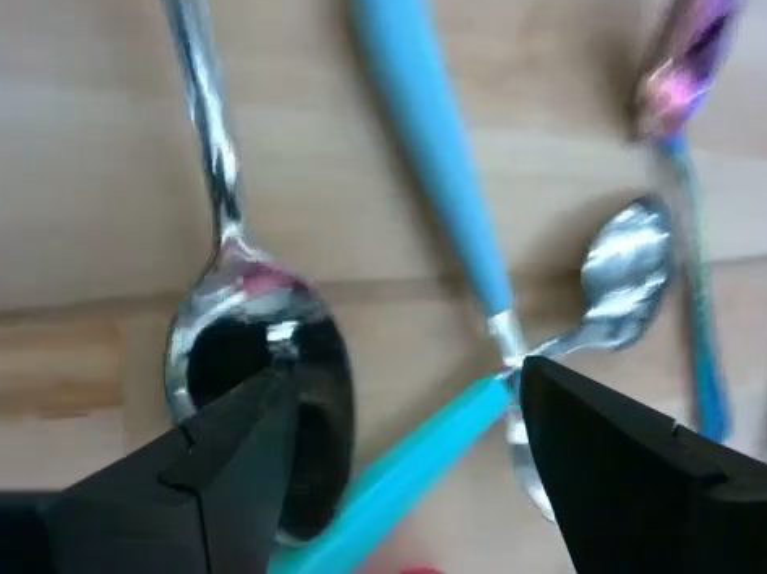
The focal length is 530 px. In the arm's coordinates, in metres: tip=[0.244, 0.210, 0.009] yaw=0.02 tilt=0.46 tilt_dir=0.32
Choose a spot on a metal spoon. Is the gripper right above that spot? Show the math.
Metal spoon: pixel (252, 341)
Spot straight below the gripper: (366, 346)
Error right in the picture ~ -0.030 m
Error up in the picture ~ 0.009 m
Picture right, in the arm's axes = (cos(yaw), sin(yaw)) = (cos(0.02), sin(0.02)) = (1.000, 0.020)
Picture up, in the arm's axes = (-sin(yaw), cos(yaw)) = (-0.020, 1.000)
Move = error right * picture right + error up * picture up = -0.030 * (1.000, 0.020) + 0.009 * (-0.020, 1.000) = (-0.030, 0.008) m
New position = tip + move = (0.244, 0.210) + (-0.030, 0.008) = (0.214, 0.218) m
Distance to move = sqrt((-0.030)**2 + 0.008**2) = 0.031 m
Lined up (within 0.02 m)? 0.031 >= 0.02, so no
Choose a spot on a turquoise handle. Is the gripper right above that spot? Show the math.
Turquoise handle: pixel (412, 466)
Spot straight below the gripper: (366, 346)
Error right in the picture ~ 0.005 m
Error up in the picture ~ -0.026 m
Picture right, in the arm's axes = (cos(yaw), sin(yaw)) = (cos(0.02), sin(0.02)) = (1.000, 0.020)
Picture up, in the arm's axes = (-sin(yaw), cos(yaw)) = (-0.020, 1.000)
Move = error right * picture right + error up * picture up = 0.005 * (1.000, 0.020) + (-0.026) * (-0.020, 1.000) = (0.006, -0.026) m
New position = tip + move = (0.244, 0.210) + (0.006, -0.026) = (0.250, 0.184) m
Distance to move = sqrt(0.006**2 + (-0.026)**2) = 0.027 m
Lined up (within 0.02 m)? 0.027 >= 0.02, so no
